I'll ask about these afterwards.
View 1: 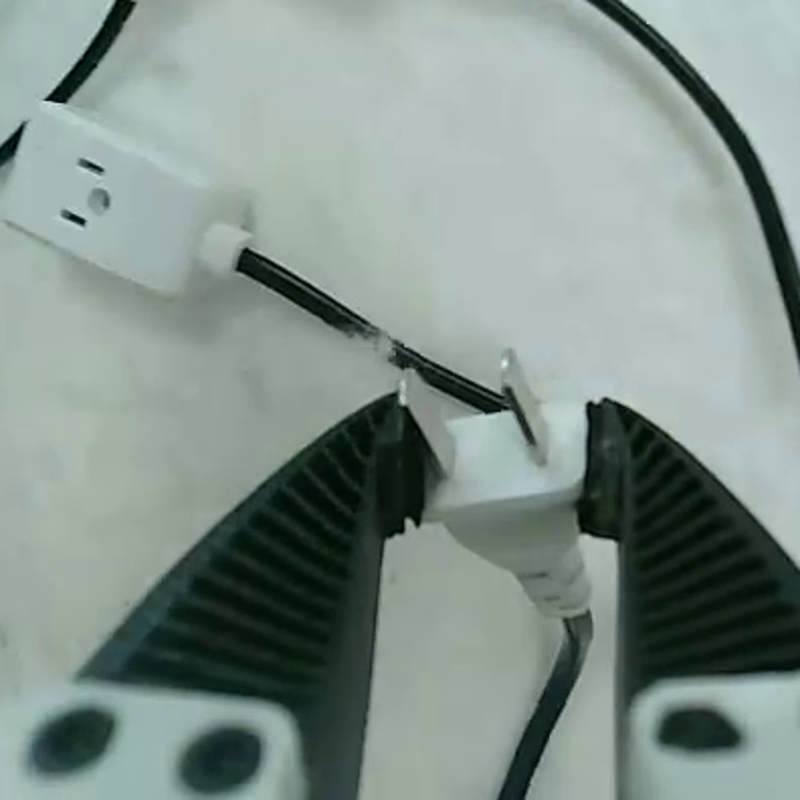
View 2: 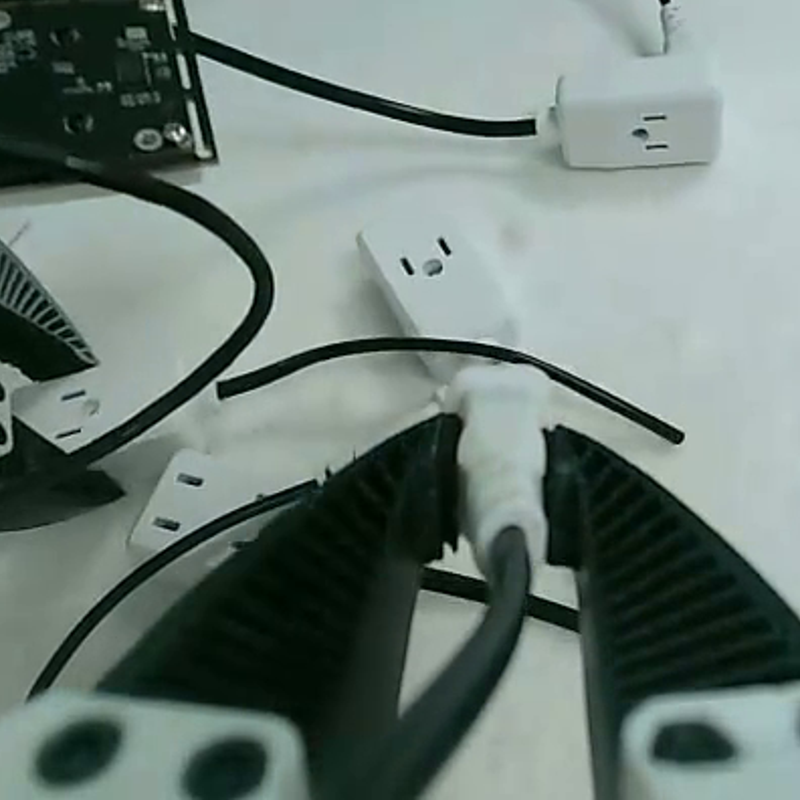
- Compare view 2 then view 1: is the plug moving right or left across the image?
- left
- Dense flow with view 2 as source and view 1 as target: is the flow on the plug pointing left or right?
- left
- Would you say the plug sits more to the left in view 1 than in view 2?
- yes
